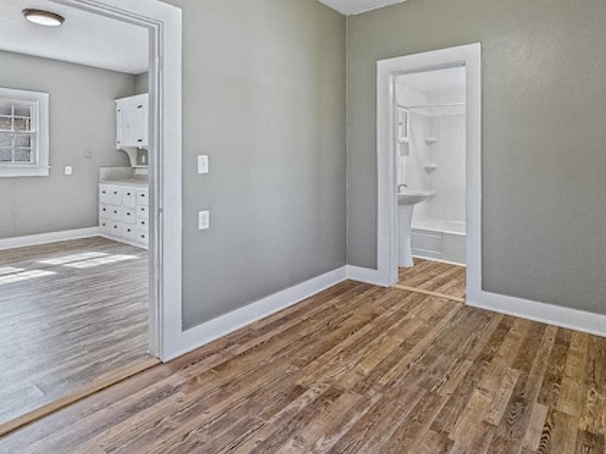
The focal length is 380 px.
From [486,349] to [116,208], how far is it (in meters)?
5.70

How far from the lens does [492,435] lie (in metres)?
1.68

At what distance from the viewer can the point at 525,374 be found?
6.92 ft

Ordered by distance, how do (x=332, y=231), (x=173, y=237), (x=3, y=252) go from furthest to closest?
(x=3, y=252) > (x=332, y=231) > (x=173, y=237)

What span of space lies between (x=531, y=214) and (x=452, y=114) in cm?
388

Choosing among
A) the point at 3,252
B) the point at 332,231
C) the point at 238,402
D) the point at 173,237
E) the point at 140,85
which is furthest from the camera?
the point at 140,85

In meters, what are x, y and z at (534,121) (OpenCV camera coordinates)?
(1.70, -0.78, 2.56)

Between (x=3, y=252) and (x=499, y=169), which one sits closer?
(x=499, y=169)

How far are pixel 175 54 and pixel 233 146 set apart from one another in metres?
0.70

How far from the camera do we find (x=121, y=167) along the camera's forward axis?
6.78 metres

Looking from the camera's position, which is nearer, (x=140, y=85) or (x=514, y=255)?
(x=514, y=255)

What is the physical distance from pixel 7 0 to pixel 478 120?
442cm

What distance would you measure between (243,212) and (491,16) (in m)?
2.42

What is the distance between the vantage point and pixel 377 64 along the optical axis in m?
3.37

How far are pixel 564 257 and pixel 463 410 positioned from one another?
1.47 metres

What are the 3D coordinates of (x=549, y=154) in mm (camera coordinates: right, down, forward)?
(1781, -525, 2538)

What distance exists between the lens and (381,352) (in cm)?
244

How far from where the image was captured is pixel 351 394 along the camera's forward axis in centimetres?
204

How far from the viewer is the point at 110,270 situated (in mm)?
4549

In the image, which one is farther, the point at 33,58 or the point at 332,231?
the point at 33,58

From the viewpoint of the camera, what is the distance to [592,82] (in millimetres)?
2287

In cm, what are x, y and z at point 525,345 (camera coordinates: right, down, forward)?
(144, 74, 242)

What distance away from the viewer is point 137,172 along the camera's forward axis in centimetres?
669
